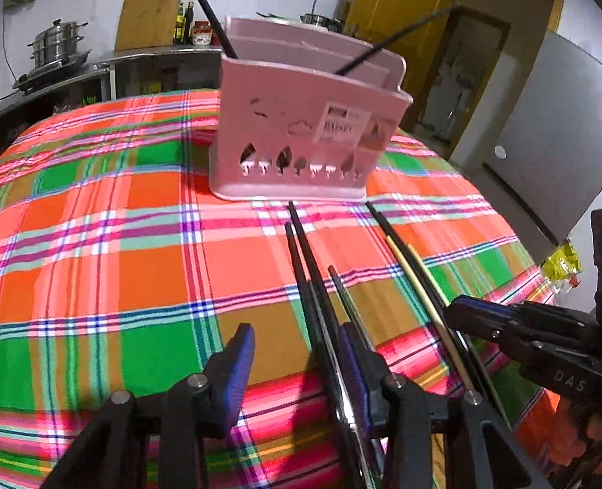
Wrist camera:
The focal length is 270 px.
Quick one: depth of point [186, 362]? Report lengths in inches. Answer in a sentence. Point [186, 362] appears at a camera distance of 4.4 in.
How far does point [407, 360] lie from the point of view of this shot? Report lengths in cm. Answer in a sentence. The distance between the lens and point [407, 360] is 14.0 cm.
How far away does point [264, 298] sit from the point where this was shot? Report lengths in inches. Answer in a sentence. Point [264, 298] lies at roughly 5.9 in from the camera.
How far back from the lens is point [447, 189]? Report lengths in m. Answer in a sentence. The z-distance from the camera to point [447, 189] is 0.320 m.
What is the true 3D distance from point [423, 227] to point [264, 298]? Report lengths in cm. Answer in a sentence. The real-world distance between point [423, 227] and point [264, 298] is approximately 17.4 cm.
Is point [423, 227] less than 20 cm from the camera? No
